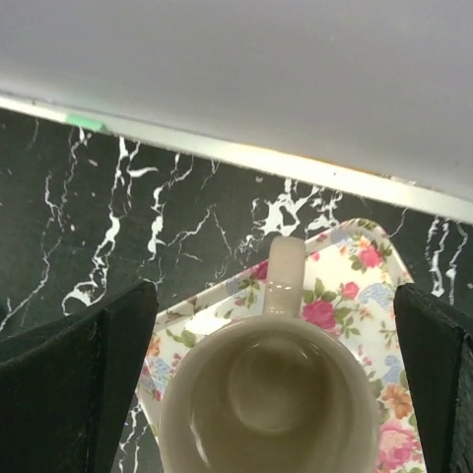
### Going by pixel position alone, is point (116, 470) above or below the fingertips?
below

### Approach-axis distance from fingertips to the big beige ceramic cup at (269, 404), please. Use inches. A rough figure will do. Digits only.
1

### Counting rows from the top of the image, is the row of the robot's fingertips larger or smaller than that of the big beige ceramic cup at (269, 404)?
smaller

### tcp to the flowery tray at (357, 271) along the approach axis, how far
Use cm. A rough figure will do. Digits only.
11

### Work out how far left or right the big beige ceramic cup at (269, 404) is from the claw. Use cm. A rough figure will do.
1 to the left

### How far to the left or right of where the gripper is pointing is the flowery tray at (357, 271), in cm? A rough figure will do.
6 to the right

